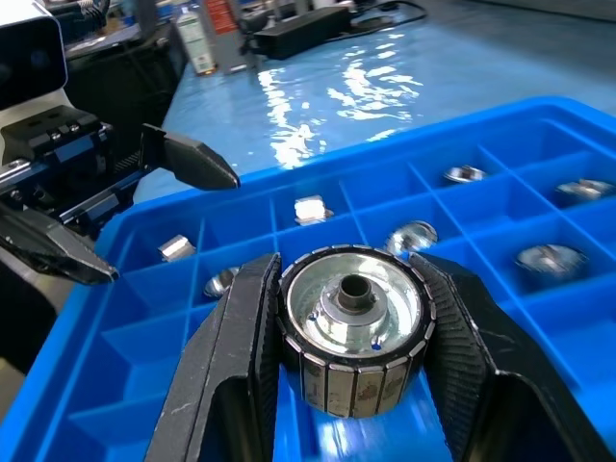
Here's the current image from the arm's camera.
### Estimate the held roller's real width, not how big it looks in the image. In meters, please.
Approximately 0.031 m.

